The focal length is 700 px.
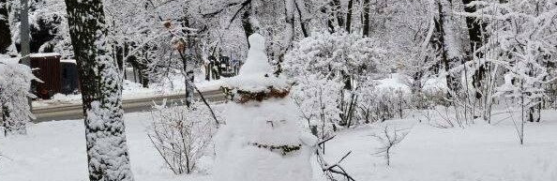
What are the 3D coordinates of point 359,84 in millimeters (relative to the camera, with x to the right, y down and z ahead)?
(1559, -110, 13285)

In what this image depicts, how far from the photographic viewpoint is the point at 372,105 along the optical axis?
14.3 m

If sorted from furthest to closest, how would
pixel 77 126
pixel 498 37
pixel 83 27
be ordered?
pixel 77 126
pixel 498 37
pixel 83 27

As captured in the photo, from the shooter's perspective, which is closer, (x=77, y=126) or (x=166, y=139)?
(x=166, y=139)

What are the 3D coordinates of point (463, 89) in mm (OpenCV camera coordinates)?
(3189, -18, 11861)

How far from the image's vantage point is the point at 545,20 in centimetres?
1008

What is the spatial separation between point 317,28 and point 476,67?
28.9ft

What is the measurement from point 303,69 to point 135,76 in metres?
28.1

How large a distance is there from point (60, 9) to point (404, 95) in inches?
395

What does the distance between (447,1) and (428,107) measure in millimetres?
2732

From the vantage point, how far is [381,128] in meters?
12.1

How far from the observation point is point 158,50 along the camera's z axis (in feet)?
59.5

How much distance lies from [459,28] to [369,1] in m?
2.83

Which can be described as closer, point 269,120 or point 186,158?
point 269,120

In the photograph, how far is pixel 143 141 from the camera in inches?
495

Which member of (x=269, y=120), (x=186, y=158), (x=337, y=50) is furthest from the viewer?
(x=337, y=50)

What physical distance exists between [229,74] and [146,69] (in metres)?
24.6

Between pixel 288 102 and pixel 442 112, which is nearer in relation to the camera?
pixel 288 102

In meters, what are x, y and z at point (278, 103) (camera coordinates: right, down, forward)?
(0.00, 0.06, 3.05)

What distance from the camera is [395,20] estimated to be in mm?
23280

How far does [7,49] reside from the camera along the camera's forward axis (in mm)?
12956

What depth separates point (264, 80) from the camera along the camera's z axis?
3.03 m

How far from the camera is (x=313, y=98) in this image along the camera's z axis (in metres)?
10.6
